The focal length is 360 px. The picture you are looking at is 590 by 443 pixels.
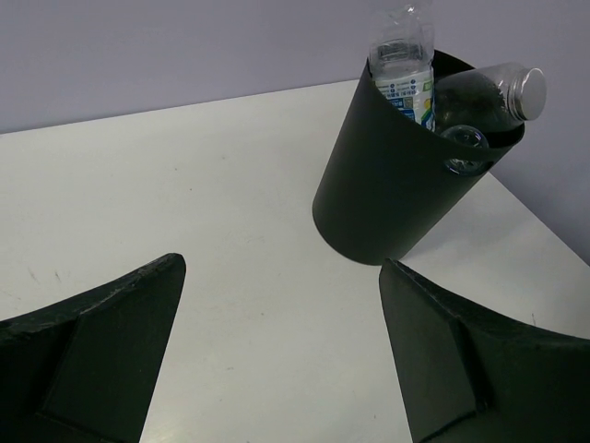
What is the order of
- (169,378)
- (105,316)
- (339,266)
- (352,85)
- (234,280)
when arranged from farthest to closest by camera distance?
1. (352,85)
2. (339,266)
3. (234,280)
4. (169,378)
5. (105,316)

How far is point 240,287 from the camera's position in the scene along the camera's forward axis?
47.8 centimetres

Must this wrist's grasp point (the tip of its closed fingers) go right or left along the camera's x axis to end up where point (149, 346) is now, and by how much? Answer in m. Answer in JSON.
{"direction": "left", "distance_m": 0.041}

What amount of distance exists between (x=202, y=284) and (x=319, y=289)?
6.25 inches

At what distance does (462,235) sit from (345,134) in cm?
32.8

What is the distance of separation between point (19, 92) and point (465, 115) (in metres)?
0.594

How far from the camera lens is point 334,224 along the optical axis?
0.527 metres

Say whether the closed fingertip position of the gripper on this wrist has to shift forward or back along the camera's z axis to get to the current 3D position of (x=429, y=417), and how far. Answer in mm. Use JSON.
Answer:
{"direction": "back", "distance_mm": 55}

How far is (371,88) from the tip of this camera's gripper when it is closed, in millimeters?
306

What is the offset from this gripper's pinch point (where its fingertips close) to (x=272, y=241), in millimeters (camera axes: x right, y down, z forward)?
(-27, 7, 385)

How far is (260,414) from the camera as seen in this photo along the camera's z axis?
0.393 m

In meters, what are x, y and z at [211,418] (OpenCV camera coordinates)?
(-0.088, 0.204, 0.379)

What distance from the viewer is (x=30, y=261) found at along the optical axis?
1.412ft

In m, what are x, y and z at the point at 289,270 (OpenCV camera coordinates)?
(-0.007, 0.065, 0.513)

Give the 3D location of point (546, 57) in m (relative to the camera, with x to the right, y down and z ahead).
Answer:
(0.467, -0.311, 0.666)

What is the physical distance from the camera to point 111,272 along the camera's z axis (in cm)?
44.7

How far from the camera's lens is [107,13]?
1.605 feet

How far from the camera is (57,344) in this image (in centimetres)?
7.2

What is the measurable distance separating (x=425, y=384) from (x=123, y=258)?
0.445m

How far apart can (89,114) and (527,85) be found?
0.610m

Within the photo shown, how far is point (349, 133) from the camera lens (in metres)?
0.445

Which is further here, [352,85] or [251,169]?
[352,85]

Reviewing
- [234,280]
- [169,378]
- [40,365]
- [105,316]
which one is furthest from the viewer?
[234,280]

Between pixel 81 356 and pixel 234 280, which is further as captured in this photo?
pixel 234 280

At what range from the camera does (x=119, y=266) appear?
455 millimetres

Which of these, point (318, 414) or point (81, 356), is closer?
point (81, 356)

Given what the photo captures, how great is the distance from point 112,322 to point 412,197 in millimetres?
381
